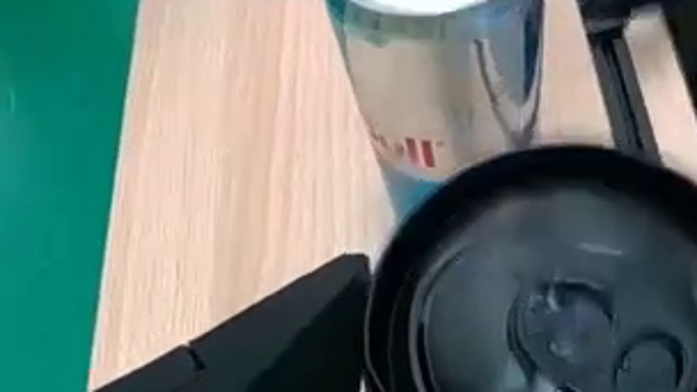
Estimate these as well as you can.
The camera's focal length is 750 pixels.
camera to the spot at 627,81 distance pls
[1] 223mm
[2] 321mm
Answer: [2]
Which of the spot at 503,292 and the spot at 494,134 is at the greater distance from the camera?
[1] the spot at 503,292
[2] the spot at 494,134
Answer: [2]
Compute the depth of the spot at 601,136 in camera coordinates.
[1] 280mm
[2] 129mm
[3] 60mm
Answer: [1]
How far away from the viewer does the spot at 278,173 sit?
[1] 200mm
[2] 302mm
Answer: [2]
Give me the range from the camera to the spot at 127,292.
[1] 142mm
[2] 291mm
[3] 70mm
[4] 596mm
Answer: [2]
